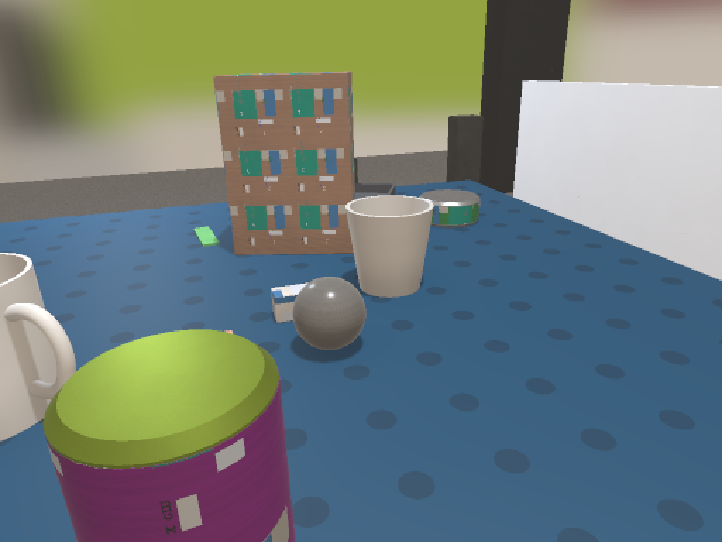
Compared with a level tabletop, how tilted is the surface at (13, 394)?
About 90°.
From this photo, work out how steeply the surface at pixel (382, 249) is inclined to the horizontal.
About 82°.
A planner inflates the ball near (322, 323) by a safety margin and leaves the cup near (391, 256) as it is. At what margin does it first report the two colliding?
About 6.6 centimetres.
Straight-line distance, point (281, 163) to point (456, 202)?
About 24.4 centimetres.
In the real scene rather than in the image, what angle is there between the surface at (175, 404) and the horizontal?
About 0°.
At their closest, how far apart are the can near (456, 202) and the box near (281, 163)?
About 10.2 centimetres.
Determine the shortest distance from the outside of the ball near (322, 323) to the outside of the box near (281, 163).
About 18.6 centimetres.
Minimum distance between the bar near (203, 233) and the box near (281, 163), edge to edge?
About 3.1 centimetres.
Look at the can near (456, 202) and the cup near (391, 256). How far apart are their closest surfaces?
About 16.9 centimetres.
